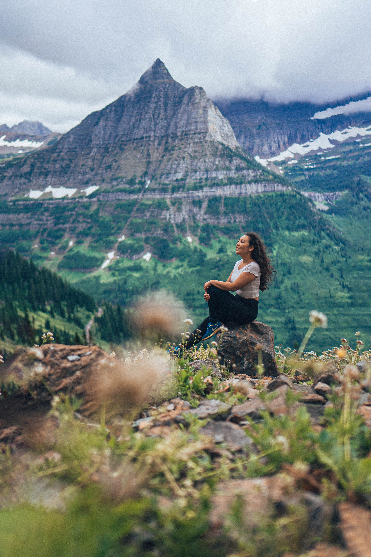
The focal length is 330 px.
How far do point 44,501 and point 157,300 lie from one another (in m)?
12.1

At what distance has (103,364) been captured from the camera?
488 cm

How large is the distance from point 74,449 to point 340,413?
3.01m

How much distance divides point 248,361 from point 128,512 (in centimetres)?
707

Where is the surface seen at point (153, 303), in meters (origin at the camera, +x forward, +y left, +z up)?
(11.13, 1.11, -0.86)

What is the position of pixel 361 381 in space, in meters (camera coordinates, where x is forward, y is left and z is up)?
(5.13, -2.77, -1.63)

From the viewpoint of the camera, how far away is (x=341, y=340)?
28.2ft

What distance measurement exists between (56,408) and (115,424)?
84cm

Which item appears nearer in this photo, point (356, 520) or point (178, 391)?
point (356, 520)

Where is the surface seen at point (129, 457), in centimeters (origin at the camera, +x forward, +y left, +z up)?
(331, 57, -182)

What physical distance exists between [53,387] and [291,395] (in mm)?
3436

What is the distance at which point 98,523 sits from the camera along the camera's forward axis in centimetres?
246

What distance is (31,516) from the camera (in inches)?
105

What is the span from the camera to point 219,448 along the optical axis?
3.78 meters

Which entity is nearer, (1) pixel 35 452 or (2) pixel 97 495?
(2) pixel 97 495

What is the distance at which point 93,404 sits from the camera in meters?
4.75

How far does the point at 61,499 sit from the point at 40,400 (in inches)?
87.3

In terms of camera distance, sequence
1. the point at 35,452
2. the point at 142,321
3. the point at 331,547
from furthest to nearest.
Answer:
the point at 142,321
the point at 35,452
the point at 331,547

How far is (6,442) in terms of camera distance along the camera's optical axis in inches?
167

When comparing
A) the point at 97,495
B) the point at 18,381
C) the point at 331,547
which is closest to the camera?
the point at 331,547

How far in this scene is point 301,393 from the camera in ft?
15.7

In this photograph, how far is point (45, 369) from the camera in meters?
4.94

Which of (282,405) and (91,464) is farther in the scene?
(282,405)
